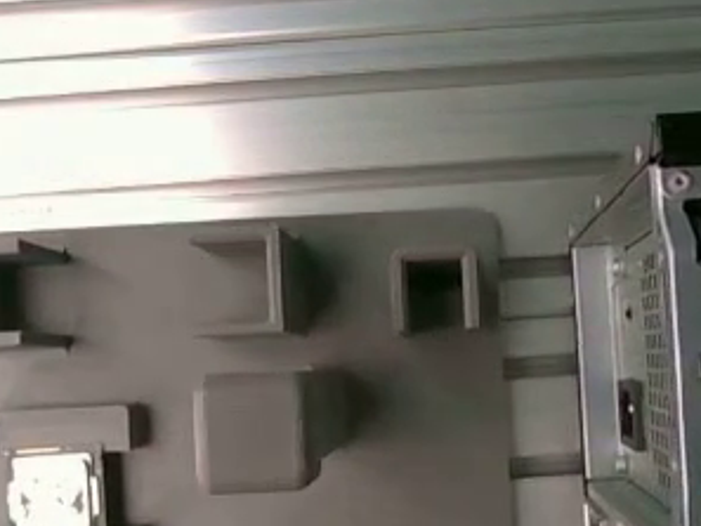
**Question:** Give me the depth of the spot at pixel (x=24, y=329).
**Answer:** 388mm

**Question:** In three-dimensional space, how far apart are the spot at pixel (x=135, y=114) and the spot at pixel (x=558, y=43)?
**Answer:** 175mm

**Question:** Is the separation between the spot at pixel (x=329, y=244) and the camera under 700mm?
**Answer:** Yes

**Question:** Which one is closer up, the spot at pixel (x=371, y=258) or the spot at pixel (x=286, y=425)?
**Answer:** The spot at pixel (x=286, y=425)

